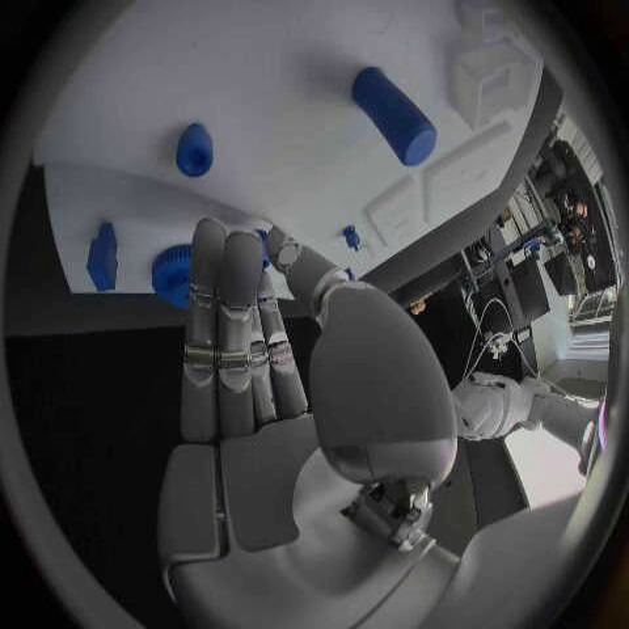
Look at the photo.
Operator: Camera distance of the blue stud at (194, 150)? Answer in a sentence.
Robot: The camera is 4.2 cm from the blue stud at (194, 150).
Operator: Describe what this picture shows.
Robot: A grey robotic hand reaches toward a pale panel with blue parts of various shapes on it, with another robot part and cluttered equipment in the background at the right.
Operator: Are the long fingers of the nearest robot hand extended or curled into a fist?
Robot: Extended
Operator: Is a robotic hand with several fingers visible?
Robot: Yes, it is.
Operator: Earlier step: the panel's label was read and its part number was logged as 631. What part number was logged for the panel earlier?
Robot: 631
